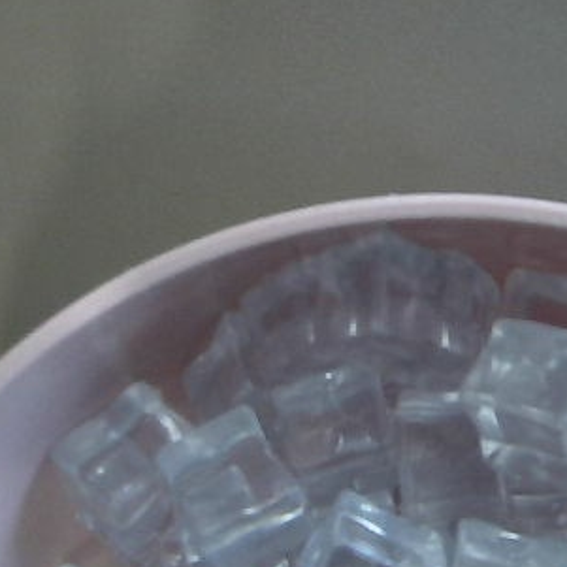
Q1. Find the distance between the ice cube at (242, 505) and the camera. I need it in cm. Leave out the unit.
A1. 16.6

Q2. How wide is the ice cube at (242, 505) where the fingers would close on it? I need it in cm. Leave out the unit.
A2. 2.2

